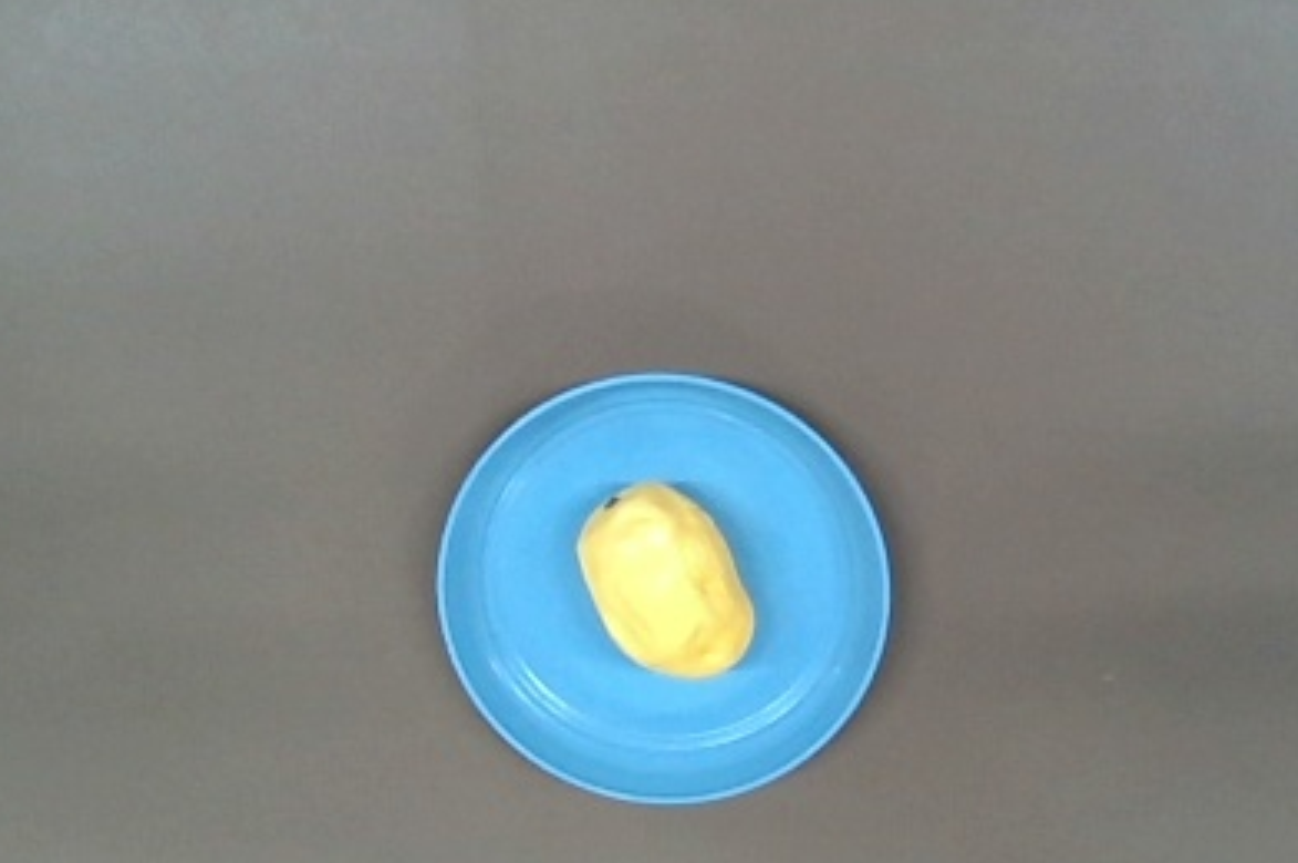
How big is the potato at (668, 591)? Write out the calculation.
Physical span ~ 8.8 cm
Edges: (619, 492), (711, 676)
Span in pixels = sqrt((711 - 619)**2 + (676 - 492)**2) = 206 px
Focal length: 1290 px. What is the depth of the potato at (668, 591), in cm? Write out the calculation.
Distance from the camera = focal length * physical span / span in pixels = 1290 * 8.8 / 206 = 55.1 cm
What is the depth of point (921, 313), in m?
0.548
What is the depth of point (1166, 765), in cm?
58.1
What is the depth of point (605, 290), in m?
0.554
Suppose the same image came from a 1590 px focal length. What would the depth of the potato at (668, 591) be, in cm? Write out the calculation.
Distance from the camera = focal length * physical span / span in pixels = 1590 * 8.8 / 206 = 67.9 cm
